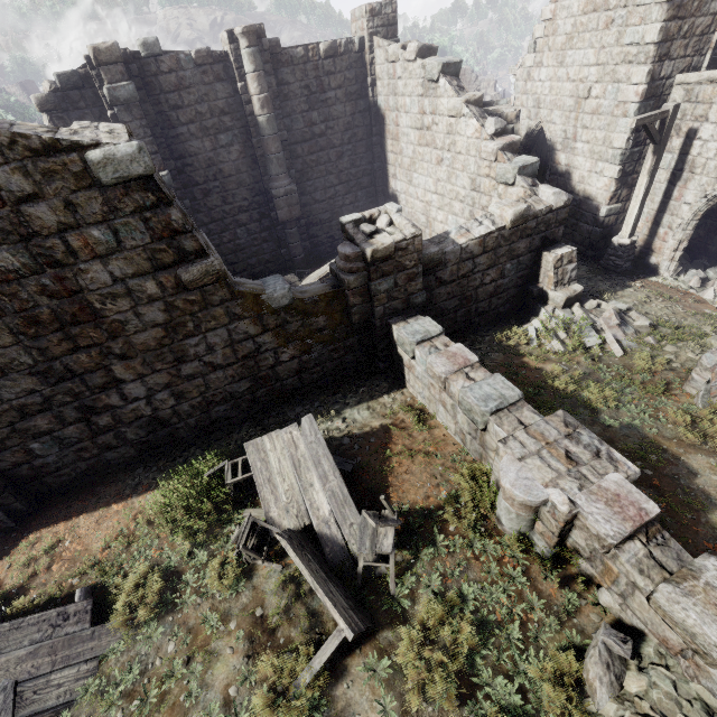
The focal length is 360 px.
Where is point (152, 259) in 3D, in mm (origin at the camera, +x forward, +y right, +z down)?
(6082, -3488, -1682)

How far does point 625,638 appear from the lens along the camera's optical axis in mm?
4184

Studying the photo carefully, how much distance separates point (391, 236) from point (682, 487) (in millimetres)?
6785

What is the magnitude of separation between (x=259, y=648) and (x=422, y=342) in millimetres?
5740

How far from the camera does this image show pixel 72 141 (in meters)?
4.91

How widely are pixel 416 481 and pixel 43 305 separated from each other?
22.9 ft

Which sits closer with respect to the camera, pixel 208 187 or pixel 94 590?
pixel 94 590

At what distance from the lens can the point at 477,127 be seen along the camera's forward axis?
10.2 metres

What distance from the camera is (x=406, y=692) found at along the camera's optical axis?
4363 millimetres

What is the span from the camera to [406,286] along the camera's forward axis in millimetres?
8188

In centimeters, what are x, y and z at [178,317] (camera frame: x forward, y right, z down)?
(679, -341, -77)

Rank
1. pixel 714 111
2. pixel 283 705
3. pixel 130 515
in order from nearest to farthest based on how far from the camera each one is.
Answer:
1. pixel 283 705
2. pixel 130 515
3. pixel 714 111

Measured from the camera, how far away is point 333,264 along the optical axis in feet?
27.0

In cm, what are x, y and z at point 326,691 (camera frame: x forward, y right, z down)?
(448, -40, 417)

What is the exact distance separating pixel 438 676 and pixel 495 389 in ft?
13.1

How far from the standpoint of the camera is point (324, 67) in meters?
13.3

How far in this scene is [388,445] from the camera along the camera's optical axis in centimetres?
745

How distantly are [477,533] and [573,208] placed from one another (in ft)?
43.0

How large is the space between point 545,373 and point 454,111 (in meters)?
8.21

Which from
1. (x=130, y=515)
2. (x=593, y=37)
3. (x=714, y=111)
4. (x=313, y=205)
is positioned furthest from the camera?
(x=313, y=205)

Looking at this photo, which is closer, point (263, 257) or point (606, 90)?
point (606, 90)

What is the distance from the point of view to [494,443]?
5973 mm

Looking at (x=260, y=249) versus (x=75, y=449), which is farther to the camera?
(x=260, y=249)
